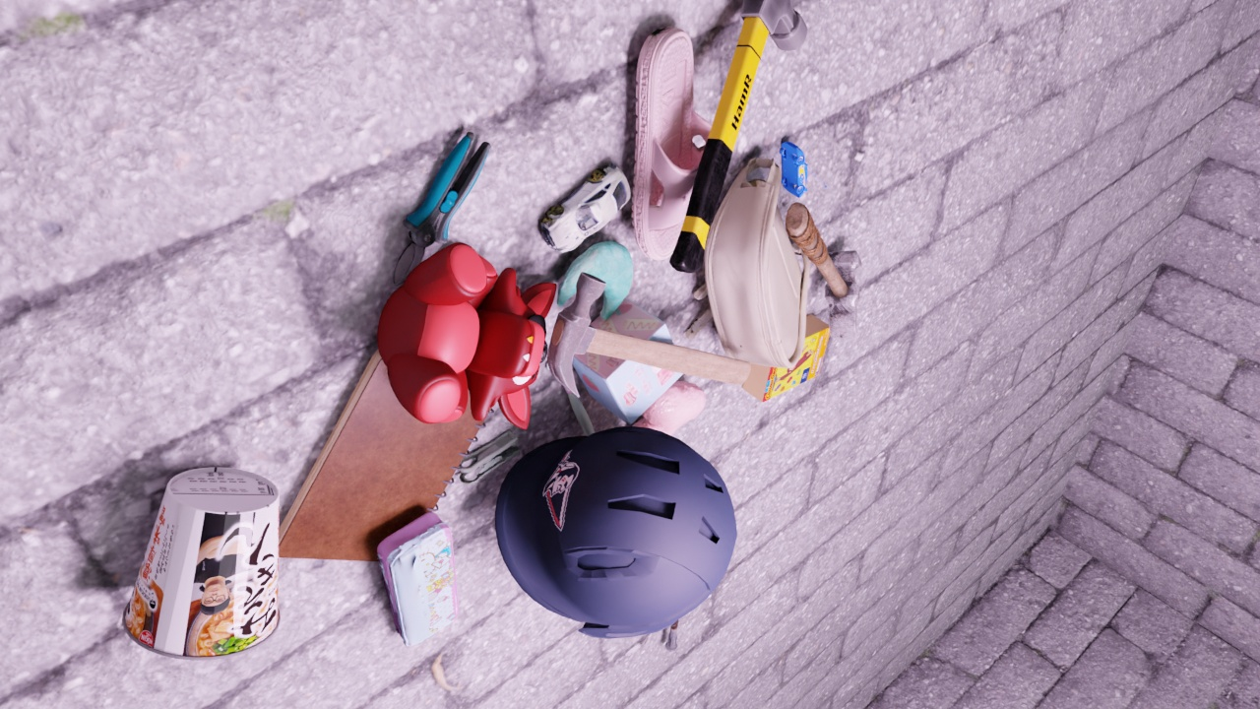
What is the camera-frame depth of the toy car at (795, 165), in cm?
111.0
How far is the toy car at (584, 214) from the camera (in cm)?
90.3
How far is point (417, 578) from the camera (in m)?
0.975
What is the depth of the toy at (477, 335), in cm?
83.9
